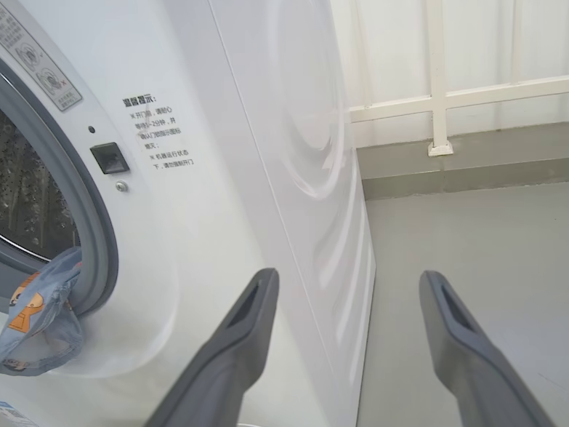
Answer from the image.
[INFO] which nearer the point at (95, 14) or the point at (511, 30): The point at (95, 14).
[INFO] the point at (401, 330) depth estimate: 60.5 centimetres.
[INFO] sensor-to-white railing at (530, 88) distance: 82.2 centimetres.
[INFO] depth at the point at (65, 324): 39.2 centimetres.
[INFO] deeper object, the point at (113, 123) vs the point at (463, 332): The point at (113, 123).
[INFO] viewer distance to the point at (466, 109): 98.6 centimetres.
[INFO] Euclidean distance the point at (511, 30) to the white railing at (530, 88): 14.8 centimetres.
